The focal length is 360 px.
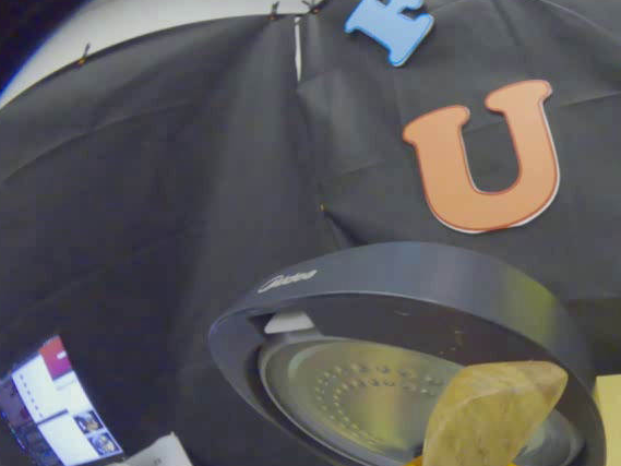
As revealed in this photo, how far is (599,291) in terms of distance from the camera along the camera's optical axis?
0.44m

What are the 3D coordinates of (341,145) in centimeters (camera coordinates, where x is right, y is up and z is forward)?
(4.6, 19.0, 68.2)

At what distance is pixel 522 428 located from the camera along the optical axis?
0.06 metres

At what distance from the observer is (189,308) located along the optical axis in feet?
2.54

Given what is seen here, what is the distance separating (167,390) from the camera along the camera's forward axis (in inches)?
30.35

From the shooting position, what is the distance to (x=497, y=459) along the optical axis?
5.9 cm

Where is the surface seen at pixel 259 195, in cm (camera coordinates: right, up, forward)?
(-11.1, 9.1, 76.0)

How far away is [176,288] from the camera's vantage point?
0.78 m

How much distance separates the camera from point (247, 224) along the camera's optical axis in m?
0.76

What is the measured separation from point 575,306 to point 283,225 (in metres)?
0.57

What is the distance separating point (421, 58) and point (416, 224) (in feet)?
1.16

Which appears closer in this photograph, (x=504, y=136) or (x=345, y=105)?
(x=504, y=136)

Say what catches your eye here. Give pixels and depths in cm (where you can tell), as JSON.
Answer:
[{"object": "spoon", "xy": [475, 443], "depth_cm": 6.2}, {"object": "lid", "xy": [399, 378]}]

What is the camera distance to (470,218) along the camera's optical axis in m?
0.56

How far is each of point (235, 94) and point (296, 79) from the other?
16.3cm

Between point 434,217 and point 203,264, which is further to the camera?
point 203,264

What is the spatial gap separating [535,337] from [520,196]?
525 millimetres
